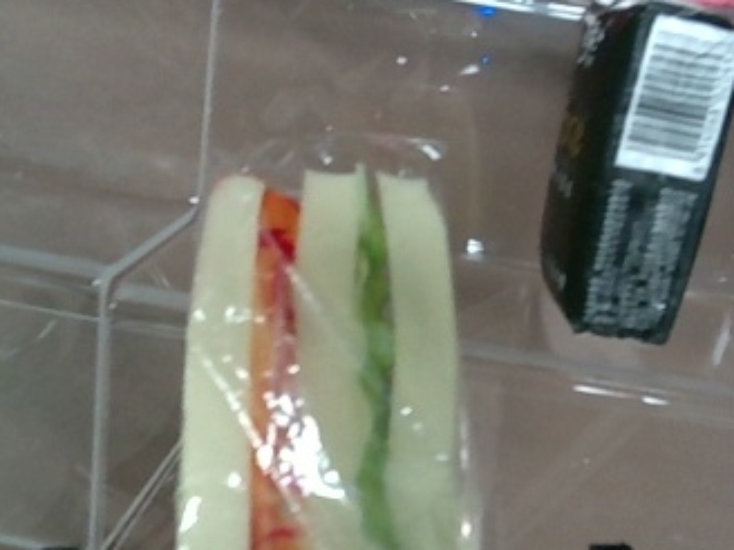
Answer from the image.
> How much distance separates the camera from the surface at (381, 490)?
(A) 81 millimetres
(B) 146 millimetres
B
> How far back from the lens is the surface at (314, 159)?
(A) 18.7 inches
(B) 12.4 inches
B
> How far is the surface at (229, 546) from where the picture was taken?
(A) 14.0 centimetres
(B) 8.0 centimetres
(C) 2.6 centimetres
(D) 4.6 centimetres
A
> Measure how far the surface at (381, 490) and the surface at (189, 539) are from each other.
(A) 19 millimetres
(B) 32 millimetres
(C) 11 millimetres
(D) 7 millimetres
B
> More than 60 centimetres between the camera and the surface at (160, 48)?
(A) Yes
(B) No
B
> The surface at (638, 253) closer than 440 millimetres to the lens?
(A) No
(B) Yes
B
